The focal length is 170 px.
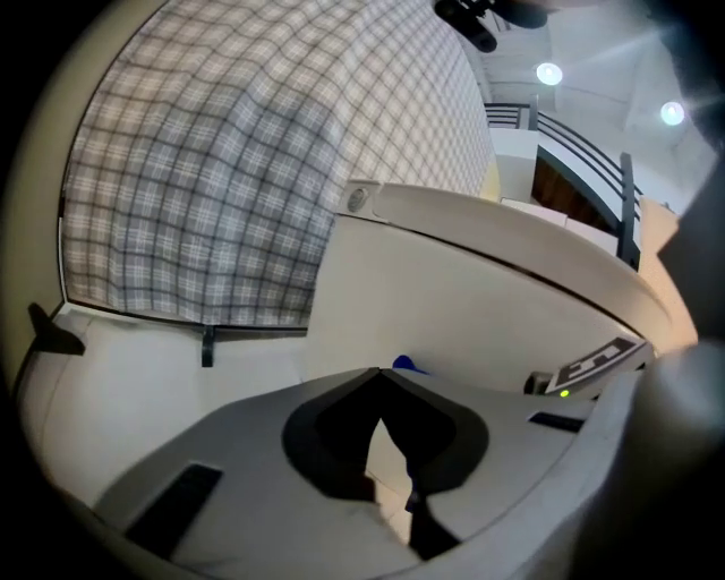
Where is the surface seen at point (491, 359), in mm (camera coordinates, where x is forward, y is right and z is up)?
(145, 120, -71)

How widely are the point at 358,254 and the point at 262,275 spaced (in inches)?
11.64

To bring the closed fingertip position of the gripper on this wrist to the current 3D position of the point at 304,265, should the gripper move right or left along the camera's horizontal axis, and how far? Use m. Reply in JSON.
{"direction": "left", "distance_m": 0.197}

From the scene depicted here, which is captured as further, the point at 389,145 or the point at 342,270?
the point at 389,145

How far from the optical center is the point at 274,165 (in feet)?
1.011

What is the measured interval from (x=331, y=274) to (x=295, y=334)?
13.75 inches

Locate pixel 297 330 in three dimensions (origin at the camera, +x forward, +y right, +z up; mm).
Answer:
(545, -253, -140)

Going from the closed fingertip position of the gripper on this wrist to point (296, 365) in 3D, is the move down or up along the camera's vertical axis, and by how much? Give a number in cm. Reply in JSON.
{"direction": "down", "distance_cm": 16.4}

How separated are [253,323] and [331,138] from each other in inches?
20.99

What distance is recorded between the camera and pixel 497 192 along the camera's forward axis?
1451 millimetres

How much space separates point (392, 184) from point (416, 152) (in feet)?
1.685

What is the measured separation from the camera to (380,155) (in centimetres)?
46.1

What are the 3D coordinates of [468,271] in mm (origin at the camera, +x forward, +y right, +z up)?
(160, 98, 18)

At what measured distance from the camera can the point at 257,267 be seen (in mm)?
387

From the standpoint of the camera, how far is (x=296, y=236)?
40.9cm

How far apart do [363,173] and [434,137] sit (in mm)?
439

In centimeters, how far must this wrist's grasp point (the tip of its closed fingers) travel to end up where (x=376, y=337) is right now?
12.1

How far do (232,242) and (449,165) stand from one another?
0.969 meters

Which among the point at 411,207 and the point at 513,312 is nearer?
the point at 513,312

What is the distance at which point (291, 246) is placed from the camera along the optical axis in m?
0.412

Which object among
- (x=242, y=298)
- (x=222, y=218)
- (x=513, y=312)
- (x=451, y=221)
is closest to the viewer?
(x=513, y=312)

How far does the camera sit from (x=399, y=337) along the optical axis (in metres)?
0.207

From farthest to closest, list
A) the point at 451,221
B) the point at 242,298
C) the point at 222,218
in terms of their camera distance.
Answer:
the point at 242,298 → the point at 222,218 → the point at 451,221

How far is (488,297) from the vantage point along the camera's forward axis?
0.146 m

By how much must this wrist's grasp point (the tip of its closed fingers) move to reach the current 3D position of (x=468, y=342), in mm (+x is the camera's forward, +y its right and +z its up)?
(46, 89, -1)

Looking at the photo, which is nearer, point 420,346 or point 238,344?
point 420,346

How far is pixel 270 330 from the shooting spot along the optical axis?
484 millimetres
